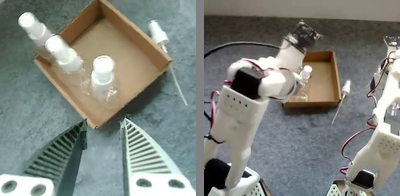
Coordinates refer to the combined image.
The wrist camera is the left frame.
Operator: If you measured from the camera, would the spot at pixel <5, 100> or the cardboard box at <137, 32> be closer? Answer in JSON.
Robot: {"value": "cardboard box at <137, 32>"}
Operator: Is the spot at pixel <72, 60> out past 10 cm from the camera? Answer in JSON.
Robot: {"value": true}
